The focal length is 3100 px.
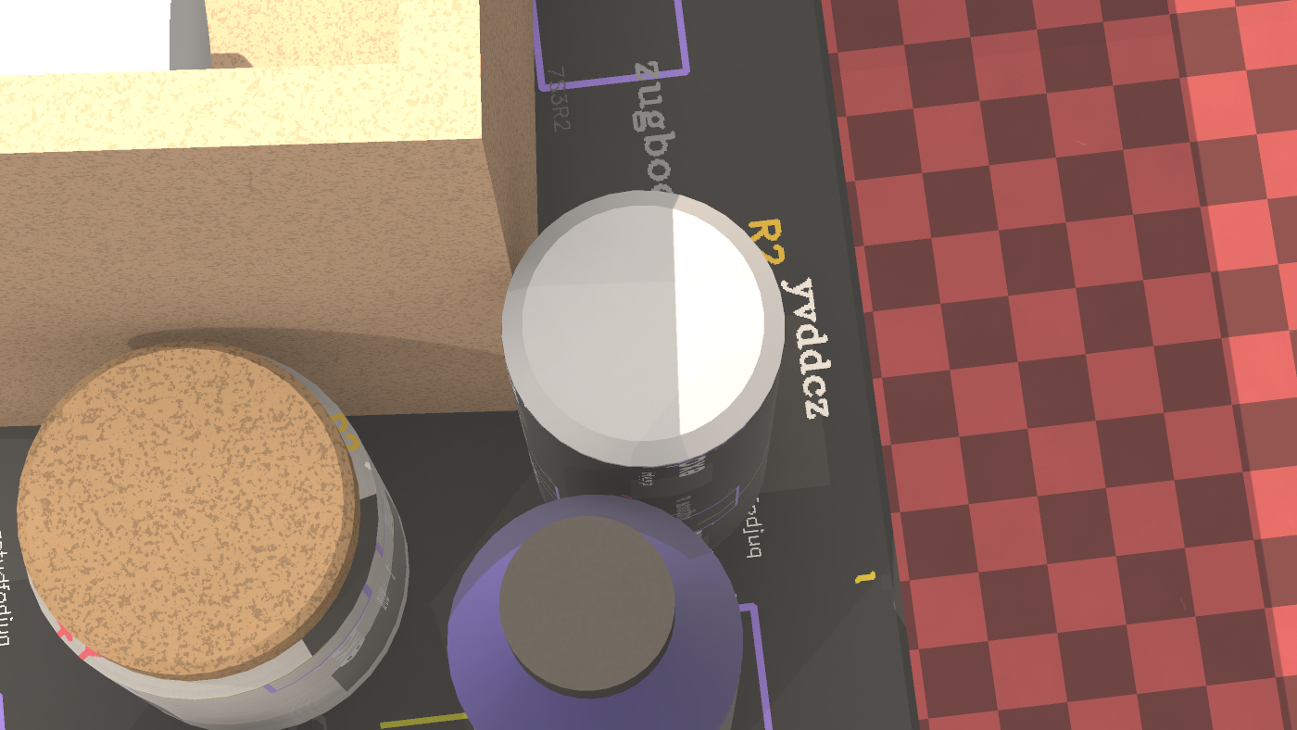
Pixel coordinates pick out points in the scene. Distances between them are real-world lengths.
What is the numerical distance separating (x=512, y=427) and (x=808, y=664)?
8.6cm

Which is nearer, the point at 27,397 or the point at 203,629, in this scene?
the point at 203,629

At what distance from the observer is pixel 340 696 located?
2.237 feet

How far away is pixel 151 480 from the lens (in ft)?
1.988

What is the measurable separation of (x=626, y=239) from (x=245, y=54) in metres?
0.178

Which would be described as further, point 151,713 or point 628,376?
point 151,713

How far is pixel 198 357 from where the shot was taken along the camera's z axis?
61.1cm

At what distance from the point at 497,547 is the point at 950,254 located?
1024mm

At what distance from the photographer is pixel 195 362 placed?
61.1 centimetres

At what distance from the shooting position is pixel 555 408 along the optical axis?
572 mm

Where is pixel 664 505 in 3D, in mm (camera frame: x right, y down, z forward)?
(3, 28, 617)

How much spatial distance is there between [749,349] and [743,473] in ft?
0.204

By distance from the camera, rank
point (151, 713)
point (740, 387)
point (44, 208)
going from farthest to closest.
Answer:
point (151, 713), point (740, 387), point (44, 208)

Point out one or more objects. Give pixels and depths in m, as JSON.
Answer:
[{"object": "jar", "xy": [213, 536], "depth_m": 0.603}, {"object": "bottle", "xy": [596, 623], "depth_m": 0.527}]

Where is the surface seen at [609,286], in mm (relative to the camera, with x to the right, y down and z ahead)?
(-7, -15, 577)

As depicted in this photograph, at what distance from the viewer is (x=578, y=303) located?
22.69 inches

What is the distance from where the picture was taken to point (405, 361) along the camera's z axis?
25.76 inches

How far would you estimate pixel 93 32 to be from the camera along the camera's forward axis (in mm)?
658
